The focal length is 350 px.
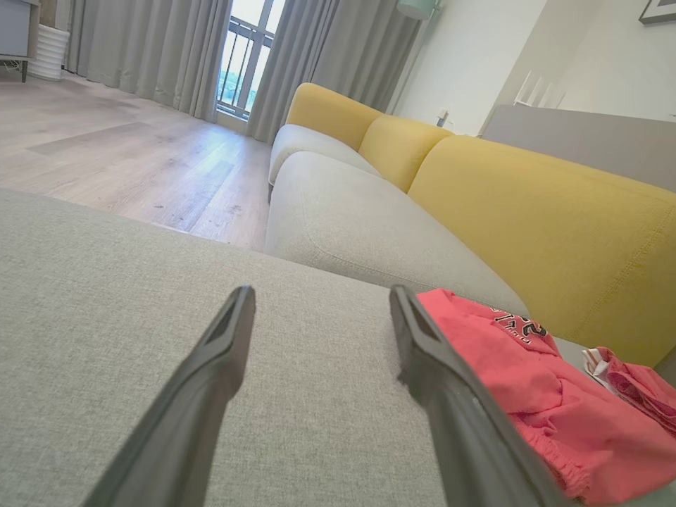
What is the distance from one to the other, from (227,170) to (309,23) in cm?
199.4

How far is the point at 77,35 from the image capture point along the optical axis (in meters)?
2.860

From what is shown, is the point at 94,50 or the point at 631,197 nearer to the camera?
the point at 631,197

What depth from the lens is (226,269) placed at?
34.2 centimetres

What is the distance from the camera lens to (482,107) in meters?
1.941

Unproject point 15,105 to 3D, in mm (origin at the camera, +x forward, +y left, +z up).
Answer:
(1670, 1683, 780)

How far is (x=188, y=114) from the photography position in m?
3.263

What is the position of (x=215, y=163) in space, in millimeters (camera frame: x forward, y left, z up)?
(2128, 762, 559)

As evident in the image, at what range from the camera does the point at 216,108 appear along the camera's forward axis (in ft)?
11.218

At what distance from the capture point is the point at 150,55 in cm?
307.1

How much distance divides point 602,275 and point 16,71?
3.527 m

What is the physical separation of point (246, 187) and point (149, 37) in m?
2.235

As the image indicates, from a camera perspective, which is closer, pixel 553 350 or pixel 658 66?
pixel 553 350

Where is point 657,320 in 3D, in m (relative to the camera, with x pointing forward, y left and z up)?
(0.727, -0.673, -0.140)

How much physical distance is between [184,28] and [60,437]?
3793mm

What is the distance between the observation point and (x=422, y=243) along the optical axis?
0.789 metres

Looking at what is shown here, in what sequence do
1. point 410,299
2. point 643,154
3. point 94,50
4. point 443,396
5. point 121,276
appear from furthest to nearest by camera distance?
1. point 94,50
2. point 643,154
3. point 121,276
4. point 410,299
5. point 443,396

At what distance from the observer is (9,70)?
2.232 meters

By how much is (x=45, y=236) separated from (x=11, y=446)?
20.7 centimetres

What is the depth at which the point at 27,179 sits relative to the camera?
42.26 inches

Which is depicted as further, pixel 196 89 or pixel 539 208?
pixel 196 89

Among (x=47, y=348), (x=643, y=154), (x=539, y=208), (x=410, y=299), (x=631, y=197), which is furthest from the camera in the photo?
(x=643, y=154)

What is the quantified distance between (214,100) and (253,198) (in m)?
2.059
